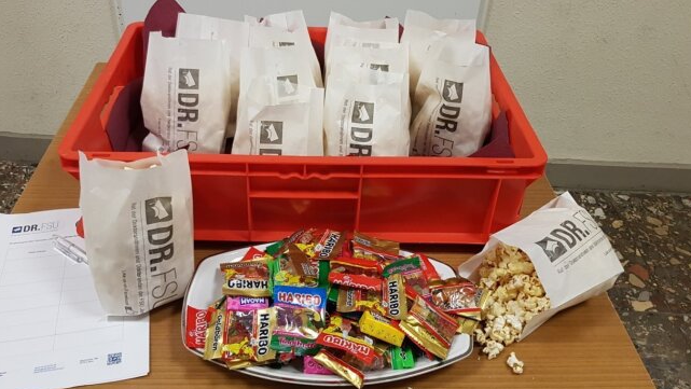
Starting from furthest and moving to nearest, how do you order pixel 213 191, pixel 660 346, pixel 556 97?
pixel 556 97
pixel 660 346
pixel 213 191

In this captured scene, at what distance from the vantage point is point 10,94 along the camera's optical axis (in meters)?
1.52

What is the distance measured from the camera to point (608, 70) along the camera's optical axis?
58.2 inches

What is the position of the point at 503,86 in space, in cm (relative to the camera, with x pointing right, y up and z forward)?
(21, 15, 79)

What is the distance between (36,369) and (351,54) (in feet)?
1.70

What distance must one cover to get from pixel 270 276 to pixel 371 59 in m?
0.34

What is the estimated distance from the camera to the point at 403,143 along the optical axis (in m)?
0.71

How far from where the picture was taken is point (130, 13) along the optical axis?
1.34 metres

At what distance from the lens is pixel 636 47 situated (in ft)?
4.73

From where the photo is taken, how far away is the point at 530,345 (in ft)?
1.97

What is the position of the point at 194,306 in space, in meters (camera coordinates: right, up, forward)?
(-0.15, -0.11, 0.57)

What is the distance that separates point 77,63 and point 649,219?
159cm

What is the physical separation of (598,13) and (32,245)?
130cm

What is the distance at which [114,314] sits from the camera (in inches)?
23.1

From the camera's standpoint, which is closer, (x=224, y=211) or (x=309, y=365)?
(x=309, y=365)

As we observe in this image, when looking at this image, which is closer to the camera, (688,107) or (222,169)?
(222,169)

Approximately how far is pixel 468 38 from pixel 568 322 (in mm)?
407

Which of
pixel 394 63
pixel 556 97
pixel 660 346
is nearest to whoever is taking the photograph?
pixel 394 63

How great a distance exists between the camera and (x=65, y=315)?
60cm

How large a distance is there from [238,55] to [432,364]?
0.48m

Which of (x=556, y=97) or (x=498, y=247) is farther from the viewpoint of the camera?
(x=556, y=97)

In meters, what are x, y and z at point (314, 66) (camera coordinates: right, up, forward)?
(-0.04, 0.18, 0.79)

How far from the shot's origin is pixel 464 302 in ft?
1.90
